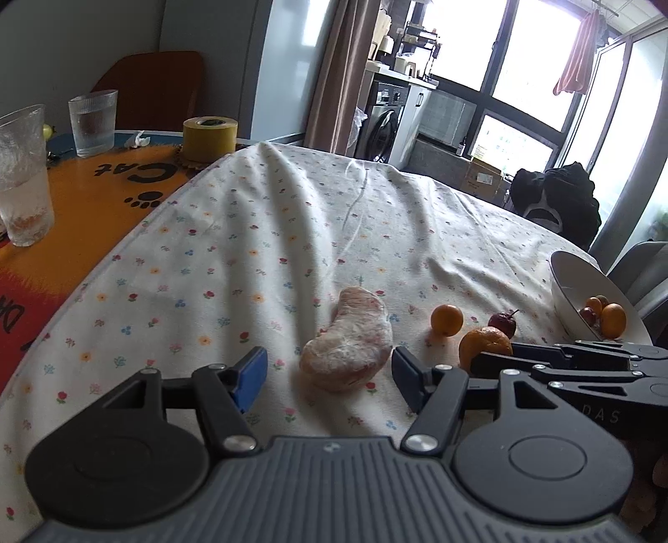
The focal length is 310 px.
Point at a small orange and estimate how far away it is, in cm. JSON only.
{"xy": [446, 317], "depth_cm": 21.4}
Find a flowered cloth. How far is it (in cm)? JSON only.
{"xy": [246, 259], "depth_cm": 23.5}
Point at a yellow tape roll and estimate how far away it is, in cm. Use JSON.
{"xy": [209, 138], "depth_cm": 36.0}
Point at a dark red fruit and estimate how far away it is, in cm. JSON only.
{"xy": [502, 321], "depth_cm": 22.5}
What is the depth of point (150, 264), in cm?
20.8
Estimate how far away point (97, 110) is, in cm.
31.6
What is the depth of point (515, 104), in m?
2.00
